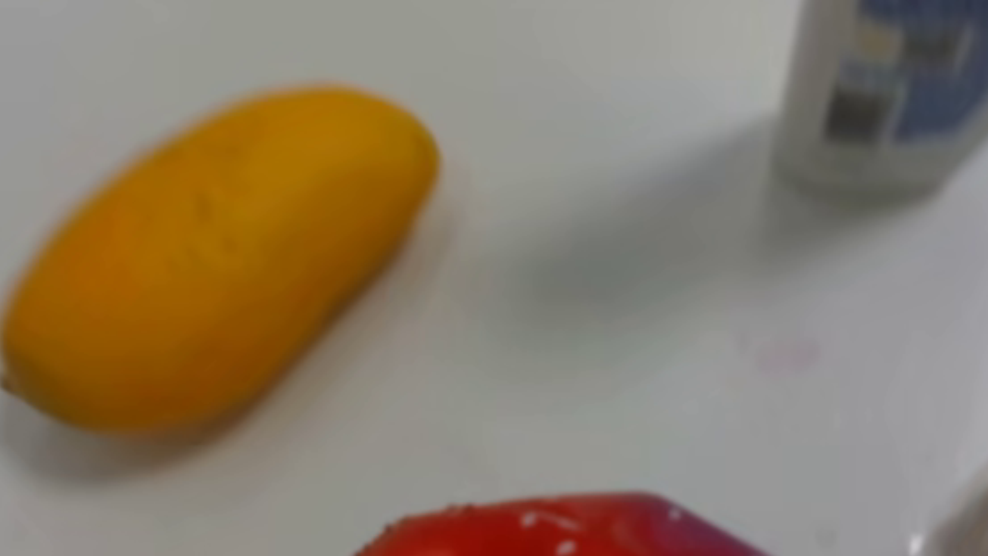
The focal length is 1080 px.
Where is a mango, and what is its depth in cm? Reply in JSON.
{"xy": [211, 256], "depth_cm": 24.9}
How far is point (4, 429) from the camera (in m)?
0.30
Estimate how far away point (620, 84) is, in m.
0.31
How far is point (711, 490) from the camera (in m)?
0.26
